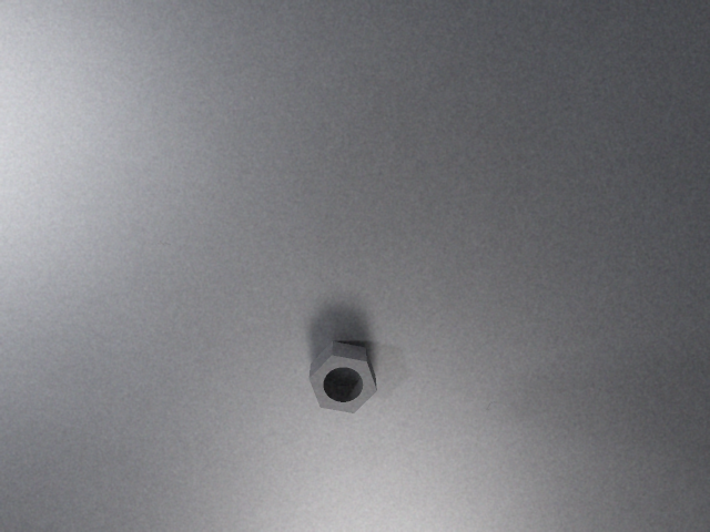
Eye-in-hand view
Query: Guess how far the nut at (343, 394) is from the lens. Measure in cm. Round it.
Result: 17cm
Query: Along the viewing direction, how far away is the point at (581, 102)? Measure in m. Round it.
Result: 0.15m
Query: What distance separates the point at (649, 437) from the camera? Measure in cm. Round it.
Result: 18cm
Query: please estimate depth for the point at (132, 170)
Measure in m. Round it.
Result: 0.15m
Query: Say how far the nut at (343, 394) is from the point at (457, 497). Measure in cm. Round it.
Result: 5cm
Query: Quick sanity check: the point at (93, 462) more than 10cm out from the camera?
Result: Yes
